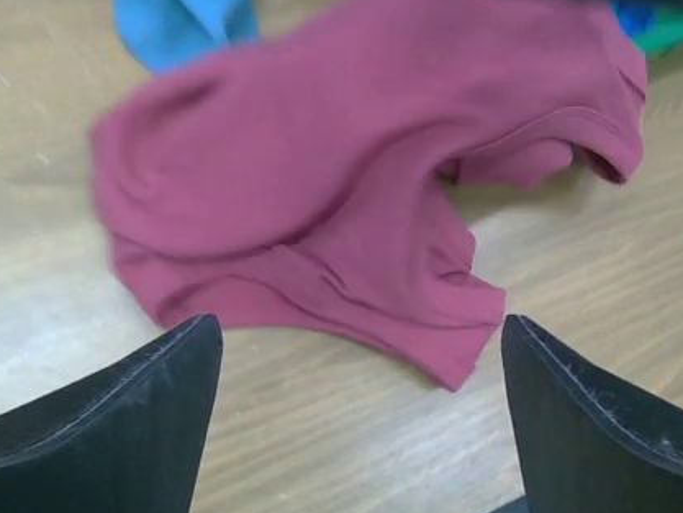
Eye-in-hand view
- viewer distance to pixel x=667, y=389: 39 centimeters
- pixel x=117, y=345 depth value: 33 centimeters
- pixel x=144, y=430 observed depth: 11 centimeters
- measured depth of pixel x=474, y=179: 35 centimeters
- Euclidean distance pixel x=488, y=381 to pixel x=667, y=389: 12 centimeters
- pixel x=266, y=118 camera distance: 32 centimeters
- pixel x=140, y=294 camera range: 32 centimeters
- direct distance pixel x=266, y=118–pixel x=117, y=345: 13 centimeters
